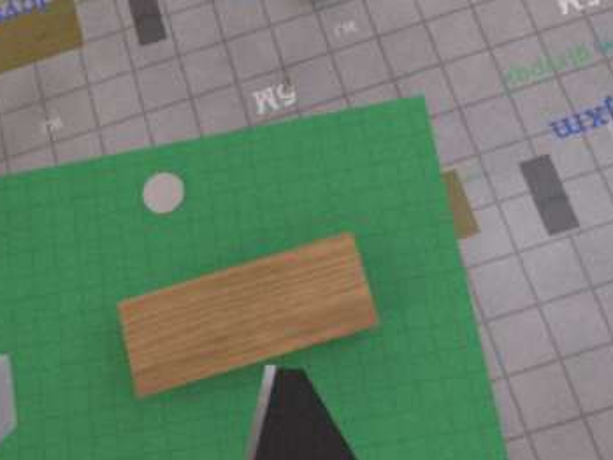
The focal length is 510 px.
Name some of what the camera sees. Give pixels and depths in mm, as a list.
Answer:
- coin [164,194]: 279 mm
- block [246,315]: 229 mm

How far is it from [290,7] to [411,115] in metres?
0.10

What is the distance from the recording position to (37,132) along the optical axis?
29.8 centimetres

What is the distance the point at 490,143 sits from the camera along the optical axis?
0.27 m

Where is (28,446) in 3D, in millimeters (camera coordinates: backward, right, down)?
(-260, -142, 111)

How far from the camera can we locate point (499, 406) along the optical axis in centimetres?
24.6

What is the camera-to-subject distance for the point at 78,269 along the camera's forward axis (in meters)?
0.28

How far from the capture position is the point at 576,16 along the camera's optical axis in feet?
0.93

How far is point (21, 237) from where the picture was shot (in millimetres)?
284

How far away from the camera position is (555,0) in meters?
0.29

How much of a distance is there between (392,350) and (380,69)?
0.15m

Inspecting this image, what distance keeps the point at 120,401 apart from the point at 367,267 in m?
0.14

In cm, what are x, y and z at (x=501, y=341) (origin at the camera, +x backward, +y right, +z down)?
(-25.2, 9.7, 5.6)

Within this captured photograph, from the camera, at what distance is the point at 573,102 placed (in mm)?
273

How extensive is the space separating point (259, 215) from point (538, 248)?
0.15m
